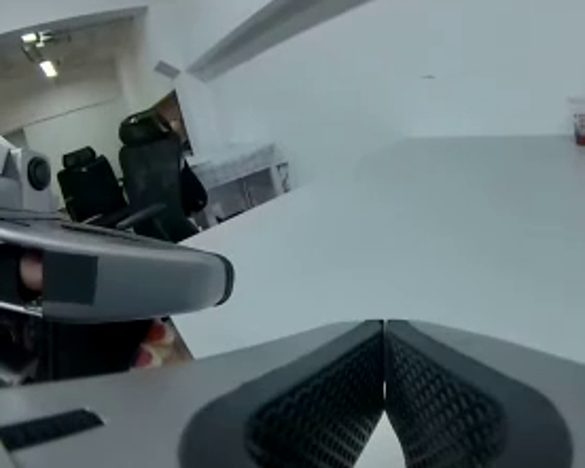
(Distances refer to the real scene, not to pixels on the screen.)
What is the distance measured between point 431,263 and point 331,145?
4.154 ft

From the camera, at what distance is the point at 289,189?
2175 mm

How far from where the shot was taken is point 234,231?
764 millimetres

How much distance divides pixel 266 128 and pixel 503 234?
1892mm

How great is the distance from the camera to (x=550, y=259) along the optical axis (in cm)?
31.9

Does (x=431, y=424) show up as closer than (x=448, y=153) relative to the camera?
Yes

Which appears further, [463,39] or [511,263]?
[463,39]

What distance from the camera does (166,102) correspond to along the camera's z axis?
3452 mm

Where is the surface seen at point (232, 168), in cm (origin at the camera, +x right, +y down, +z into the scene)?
(-37.0, -38.3, 196.4)

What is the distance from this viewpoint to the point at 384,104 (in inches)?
46.30

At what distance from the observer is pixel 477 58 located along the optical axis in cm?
76.7

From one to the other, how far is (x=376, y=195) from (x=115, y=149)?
20.473 ft

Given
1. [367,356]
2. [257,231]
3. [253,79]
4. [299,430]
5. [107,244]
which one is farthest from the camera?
[253,79]

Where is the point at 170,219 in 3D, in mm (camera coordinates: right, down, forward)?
(-576, -58, 1571)

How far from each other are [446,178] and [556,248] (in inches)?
14.61

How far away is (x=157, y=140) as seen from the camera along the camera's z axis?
1.649 meters

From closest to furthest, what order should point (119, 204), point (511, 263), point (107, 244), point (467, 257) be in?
point (107, 244) < point (511, 263) < point (467, 257) < point (119, 204)

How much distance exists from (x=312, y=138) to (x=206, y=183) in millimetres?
671

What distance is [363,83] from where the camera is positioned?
1.219 metres

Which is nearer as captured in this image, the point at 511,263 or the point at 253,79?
the point at 511,263

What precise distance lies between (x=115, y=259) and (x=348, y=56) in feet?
4.476

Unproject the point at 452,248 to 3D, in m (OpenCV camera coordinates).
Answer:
(0.224, 0.028, 0.425)

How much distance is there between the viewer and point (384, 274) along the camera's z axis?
1.428ft
